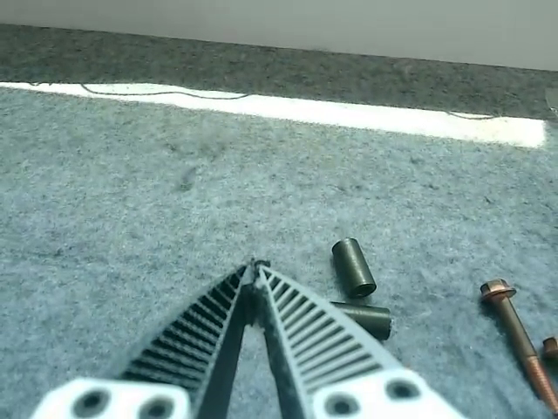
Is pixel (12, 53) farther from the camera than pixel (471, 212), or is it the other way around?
Pixel (12, 53)

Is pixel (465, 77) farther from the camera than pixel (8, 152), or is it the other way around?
Pixel (465, 77)

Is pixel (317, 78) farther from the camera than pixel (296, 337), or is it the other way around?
Pixel (317, 78)

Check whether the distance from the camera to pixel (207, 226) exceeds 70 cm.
No

